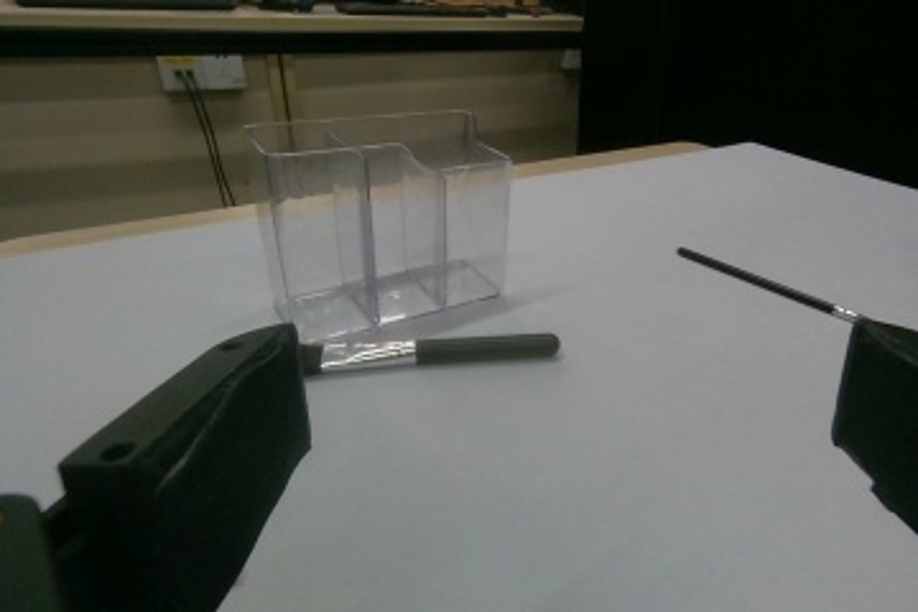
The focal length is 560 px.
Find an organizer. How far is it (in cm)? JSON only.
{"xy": [381, 187], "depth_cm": 26.7}
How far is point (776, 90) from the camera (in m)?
1.215
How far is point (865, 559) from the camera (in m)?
0.197
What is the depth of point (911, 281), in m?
0.394
